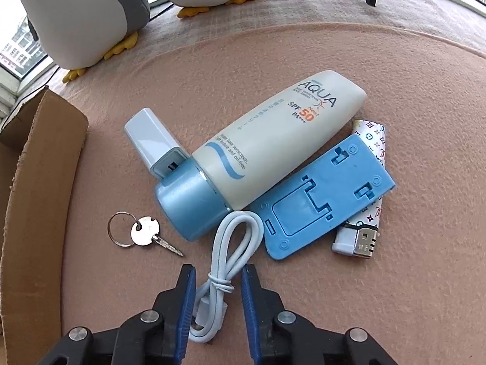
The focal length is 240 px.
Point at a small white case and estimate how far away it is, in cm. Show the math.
Location: (155, 142)
Edge pixels: (139, 155), (168, 130)
Span in pixels = √((168 − 139)² + (155 − 130)²) = 38 px
Real span ≈ 2.2 cm
Depth = focal length × real span / span in pixels = 240 × 2.2 / 38 = 13.9 cm
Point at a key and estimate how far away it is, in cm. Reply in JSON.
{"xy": [147, 234], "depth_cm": 15.2}
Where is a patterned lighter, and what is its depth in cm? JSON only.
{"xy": [366, 227], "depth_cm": 10.4}
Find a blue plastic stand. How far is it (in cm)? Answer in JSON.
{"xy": [325, 204], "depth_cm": 11.2}
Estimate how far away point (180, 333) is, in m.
0.074
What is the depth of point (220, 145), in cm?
12.2
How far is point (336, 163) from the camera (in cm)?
11.4
